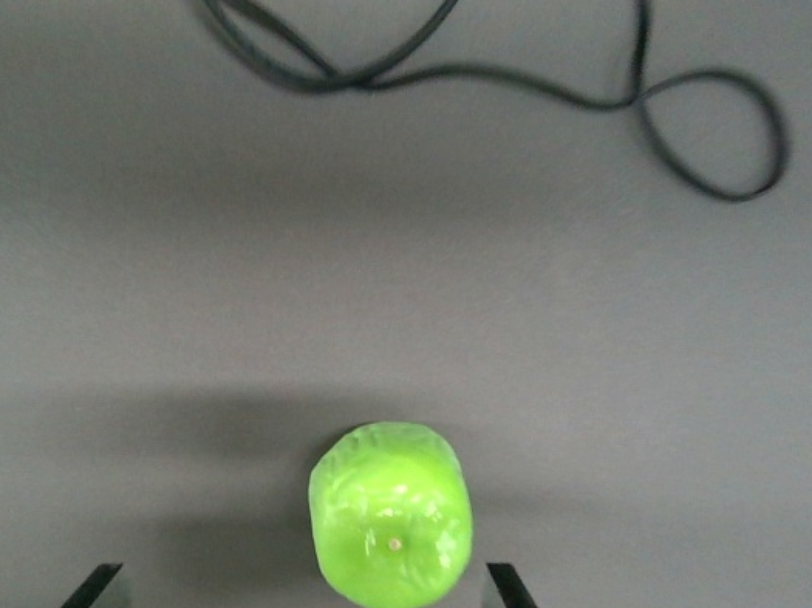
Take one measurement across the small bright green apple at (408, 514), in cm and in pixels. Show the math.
Actual size ≈ 5.8 cm
Opposite edges: (313, 527), (468, 507)
Size in the image = √((468 − 313)² + (527 − 507)²) = 156 px
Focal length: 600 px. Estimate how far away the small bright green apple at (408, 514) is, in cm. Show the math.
Depth = focal length × actual size / size in the image = 600 × 5.8 / 156 = 22.3 cm
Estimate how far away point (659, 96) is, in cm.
25.9
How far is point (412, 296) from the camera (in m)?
0.272
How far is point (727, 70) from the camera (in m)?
0.256
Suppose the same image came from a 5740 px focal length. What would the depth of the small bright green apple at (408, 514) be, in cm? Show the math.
Depth = focal length × actual size / size in the image = 5740 × 5.8 / 156 = 213.4 cm
